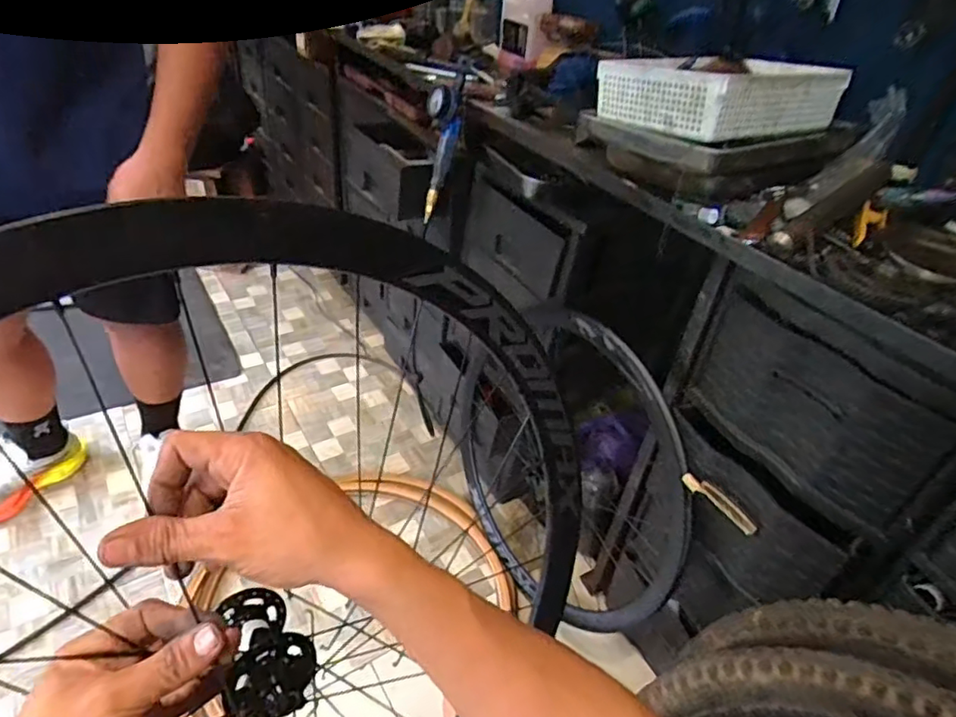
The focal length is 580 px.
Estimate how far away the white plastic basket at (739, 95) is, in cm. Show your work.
Edge pixels: (597, 93), (837, 108)
Physical size ≈ 38.4 cm
Apparent size = sqrt((837 - 597)^2 + (108 - 93)^2) = 240 px
Distance = focal length * physical size / apparent size = 580 * 38.4 / 240 = 92.8 cm
